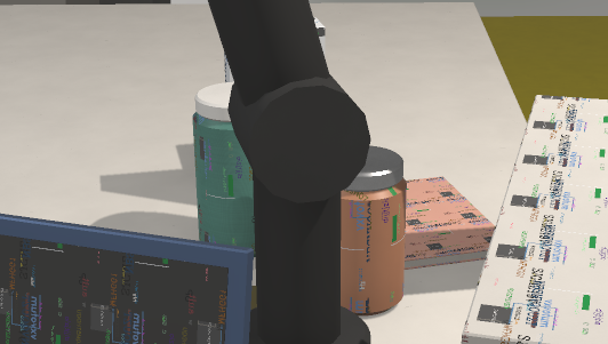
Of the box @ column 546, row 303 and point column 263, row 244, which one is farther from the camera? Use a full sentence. Of point column 263, row 244 and the box @ column 546, row 303, the one sitting further away is point column 263, row 244.
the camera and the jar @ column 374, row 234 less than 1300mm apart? yes
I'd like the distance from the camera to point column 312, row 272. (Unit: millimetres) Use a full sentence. Point column 312, row 272 sits 704mm from the camera.
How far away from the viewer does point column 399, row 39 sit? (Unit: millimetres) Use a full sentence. Along the camera's viewing axis, point column 399, row 39 is 1633mm out.
